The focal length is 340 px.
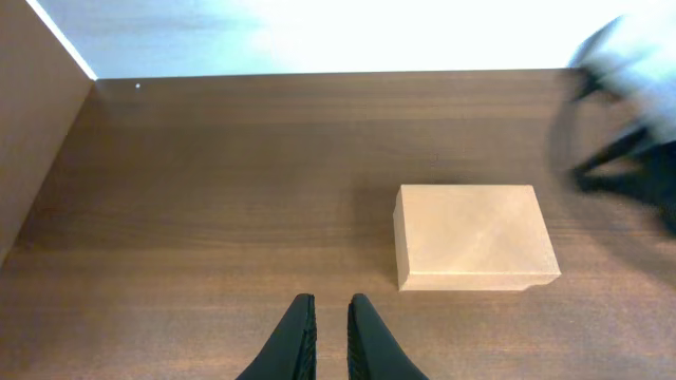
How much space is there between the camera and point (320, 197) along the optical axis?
0.619 meters

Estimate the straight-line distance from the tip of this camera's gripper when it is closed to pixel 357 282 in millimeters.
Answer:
459

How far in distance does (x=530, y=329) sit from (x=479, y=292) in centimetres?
8.5

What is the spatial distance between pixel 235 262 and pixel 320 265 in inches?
5.51

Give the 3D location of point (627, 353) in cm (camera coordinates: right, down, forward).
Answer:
(41.0, 23.1, 48.2)

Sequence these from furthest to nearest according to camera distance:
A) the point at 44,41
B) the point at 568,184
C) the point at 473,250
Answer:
the point at 44,41 > the point at 568,184 > the point at 473,250

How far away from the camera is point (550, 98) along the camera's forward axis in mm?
737

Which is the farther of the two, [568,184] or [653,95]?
[568,184]

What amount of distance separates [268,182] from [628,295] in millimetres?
614

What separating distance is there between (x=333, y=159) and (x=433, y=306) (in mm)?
316

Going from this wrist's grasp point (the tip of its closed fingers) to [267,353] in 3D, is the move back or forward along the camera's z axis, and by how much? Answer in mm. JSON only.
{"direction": "back", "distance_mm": 34}

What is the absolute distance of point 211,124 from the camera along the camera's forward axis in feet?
2.339

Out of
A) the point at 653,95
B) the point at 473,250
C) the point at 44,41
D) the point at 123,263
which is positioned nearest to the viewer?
the point at 653,95

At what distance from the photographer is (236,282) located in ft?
1.775

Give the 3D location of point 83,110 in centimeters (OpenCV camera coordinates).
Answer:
(-55.7, -17.5, 74.0)

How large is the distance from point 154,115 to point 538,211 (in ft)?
2.438

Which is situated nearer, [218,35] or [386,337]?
[386,337]

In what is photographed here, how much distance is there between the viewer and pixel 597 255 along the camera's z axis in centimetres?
55.5

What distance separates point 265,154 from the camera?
2.198 ft

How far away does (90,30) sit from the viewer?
0.690m

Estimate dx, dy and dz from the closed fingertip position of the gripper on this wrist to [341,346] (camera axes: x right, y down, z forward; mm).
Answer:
(5, 191, 397)

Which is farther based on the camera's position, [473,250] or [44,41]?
[44,41]

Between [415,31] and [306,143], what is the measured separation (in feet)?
1.056

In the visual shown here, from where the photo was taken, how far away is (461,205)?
19.36 inches

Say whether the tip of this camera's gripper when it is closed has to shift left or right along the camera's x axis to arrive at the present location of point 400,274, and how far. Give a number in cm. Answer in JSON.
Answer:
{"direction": "right", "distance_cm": 9.3}

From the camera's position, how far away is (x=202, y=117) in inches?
28.42

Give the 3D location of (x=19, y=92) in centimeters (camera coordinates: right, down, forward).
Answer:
(-57.6, -17.7, 61.2)
